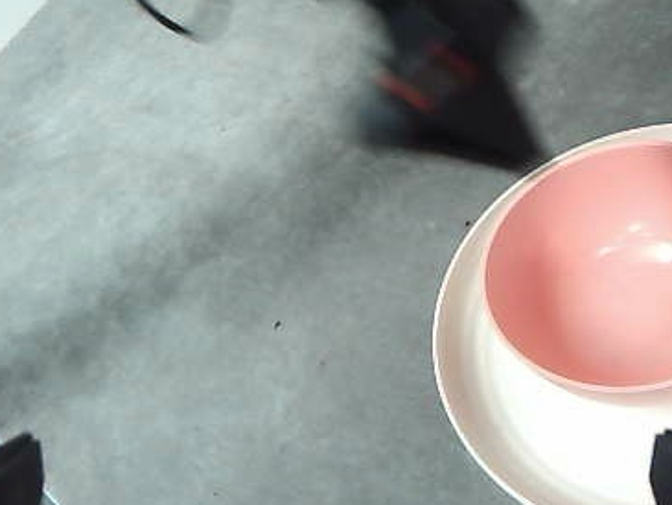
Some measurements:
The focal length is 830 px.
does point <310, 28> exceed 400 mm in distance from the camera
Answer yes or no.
Yes.
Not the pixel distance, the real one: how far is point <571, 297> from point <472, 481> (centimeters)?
9.9 cm.
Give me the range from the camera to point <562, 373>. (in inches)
14.1 in.
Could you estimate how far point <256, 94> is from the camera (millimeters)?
595 mm.
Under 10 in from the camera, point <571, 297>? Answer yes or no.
No.
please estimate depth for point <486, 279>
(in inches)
14.1 in.
